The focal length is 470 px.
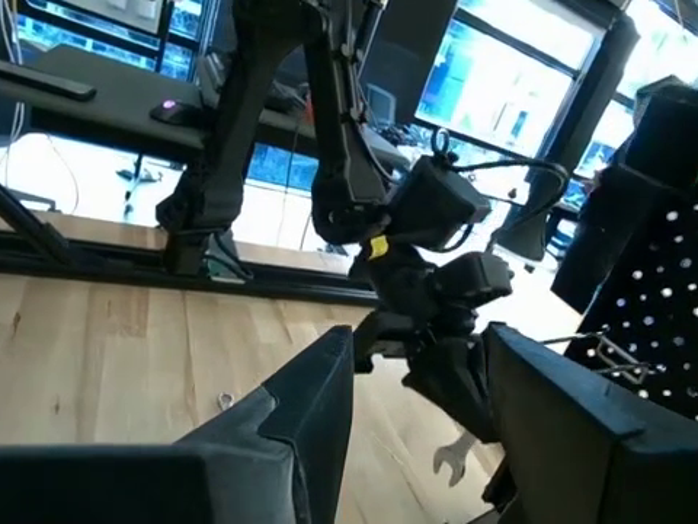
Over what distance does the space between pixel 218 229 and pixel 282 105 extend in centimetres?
46.4

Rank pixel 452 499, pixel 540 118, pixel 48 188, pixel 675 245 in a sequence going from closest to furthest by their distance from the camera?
pixel 675 245
pixel 452 499
pixel 48 188
pixel 540 118

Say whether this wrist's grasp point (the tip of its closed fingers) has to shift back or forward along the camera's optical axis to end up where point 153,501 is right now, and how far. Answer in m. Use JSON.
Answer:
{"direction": "back", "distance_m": 0.071}

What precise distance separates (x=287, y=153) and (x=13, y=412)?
70.0 centimetres

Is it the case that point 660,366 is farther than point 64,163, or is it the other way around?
point 64,163

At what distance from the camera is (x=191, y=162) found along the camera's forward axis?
1.976 ft

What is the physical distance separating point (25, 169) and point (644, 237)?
2.489 metres

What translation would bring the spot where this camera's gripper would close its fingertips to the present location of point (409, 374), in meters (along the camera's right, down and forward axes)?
(0.031, 0.070, 0.261)

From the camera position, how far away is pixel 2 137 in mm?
1797

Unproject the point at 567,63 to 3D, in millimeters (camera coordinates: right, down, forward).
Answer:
(1815, -1645, 3768)

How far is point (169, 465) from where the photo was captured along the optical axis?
0.036 metres

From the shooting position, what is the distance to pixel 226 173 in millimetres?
589

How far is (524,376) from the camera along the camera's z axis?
0.080 meters

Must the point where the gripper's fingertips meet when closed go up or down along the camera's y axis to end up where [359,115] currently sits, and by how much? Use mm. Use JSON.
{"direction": "up", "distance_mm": 163}

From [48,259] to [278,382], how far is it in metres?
0.627

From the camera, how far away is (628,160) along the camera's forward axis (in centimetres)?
25.6

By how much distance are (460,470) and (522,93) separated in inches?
156.45

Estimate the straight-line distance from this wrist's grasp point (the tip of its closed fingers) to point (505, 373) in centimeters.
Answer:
2.3

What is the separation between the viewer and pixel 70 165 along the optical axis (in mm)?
2364

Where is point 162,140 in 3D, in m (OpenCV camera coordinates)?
(-0.346, -0.226, 0.896)

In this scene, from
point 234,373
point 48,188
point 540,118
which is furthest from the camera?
point 540,118

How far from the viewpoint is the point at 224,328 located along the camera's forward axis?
24.18 inches

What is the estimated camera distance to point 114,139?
2.891ft

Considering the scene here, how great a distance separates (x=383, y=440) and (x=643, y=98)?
0.415m

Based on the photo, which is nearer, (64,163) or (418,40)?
(64,163)

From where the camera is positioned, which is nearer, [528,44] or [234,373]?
[234,373]

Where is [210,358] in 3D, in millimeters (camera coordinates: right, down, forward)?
(-160, 112, 555)
